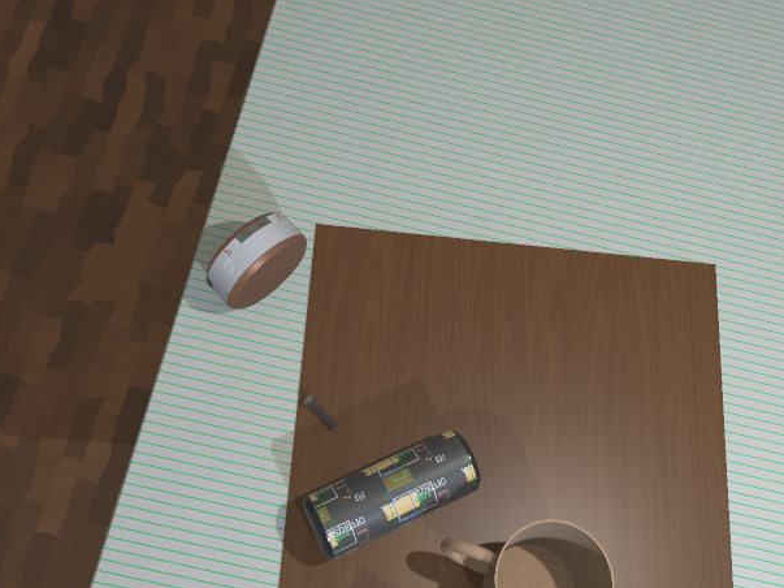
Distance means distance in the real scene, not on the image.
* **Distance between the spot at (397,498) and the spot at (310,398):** 12.0 cm
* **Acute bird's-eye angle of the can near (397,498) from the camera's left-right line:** 26 degrees
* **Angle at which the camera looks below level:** 68 degrees
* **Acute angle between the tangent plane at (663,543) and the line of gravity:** 90 degrees
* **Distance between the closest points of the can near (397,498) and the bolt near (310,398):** 4.6 cm
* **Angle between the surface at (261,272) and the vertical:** 1 degree
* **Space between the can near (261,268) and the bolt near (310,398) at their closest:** 9.1 cm
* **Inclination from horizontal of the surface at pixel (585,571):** 85 degrees
